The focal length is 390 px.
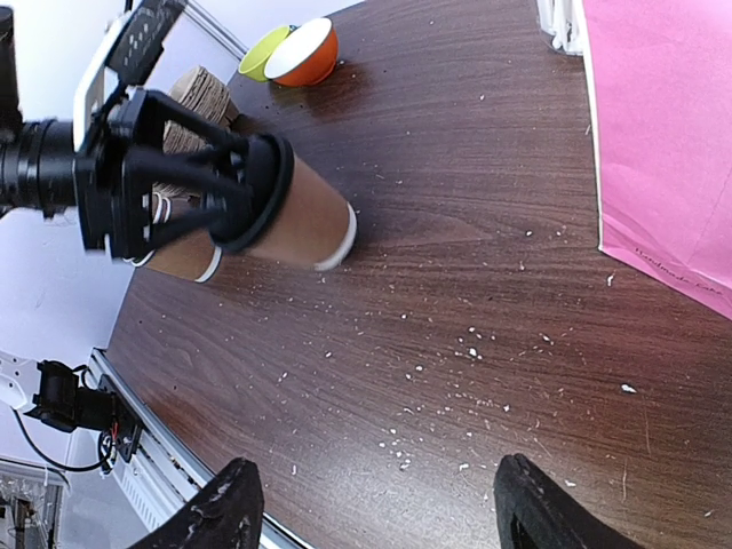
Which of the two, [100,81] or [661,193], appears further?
[100,81]

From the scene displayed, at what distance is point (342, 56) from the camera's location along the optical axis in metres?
0.49

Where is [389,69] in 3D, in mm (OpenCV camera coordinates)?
(22, -240, 419)

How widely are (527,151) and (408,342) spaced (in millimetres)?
175

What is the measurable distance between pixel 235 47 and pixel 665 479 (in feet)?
3.29

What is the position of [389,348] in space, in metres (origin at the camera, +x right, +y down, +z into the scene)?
(0.013, 0.056, 0.283)

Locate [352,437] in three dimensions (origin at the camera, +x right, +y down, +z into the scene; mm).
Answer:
(-14, 123, 270)

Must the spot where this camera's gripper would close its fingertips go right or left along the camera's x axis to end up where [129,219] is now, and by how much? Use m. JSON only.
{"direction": "left", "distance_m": 0.129}

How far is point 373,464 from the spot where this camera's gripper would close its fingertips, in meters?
0.18

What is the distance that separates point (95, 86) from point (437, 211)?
25.6cm

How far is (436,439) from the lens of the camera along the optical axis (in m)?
0.24

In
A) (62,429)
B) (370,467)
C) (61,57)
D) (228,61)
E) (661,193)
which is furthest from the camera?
(228,61)

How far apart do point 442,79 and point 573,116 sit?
0.496 feet

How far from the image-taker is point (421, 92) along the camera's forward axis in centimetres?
37.3

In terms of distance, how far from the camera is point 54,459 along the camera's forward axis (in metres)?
0.54

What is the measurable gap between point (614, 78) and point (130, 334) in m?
0.66

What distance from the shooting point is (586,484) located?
176mm

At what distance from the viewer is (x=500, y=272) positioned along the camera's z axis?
0.26 metres

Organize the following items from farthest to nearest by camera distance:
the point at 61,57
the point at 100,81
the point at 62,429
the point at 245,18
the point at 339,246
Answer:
the point at 245,18 → the point at 61,57 → the point at 62,429 → the point at 339,246 → the point at 100,81

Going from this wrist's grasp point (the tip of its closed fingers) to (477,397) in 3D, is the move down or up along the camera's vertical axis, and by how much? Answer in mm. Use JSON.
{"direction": "down", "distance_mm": 26}

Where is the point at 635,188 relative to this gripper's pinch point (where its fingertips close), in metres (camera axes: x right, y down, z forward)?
(0.108, -0.090, 0.042)

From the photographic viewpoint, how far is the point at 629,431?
17.5 cm

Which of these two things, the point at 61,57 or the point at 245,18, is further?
the point at 245,18

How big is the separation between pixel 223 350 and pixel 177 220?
0.726 feet

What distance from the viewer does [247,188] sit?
0.721ft

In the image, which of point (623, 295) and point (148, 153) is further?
point (623, 295)

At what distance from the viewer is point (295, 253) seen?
0.882 ft
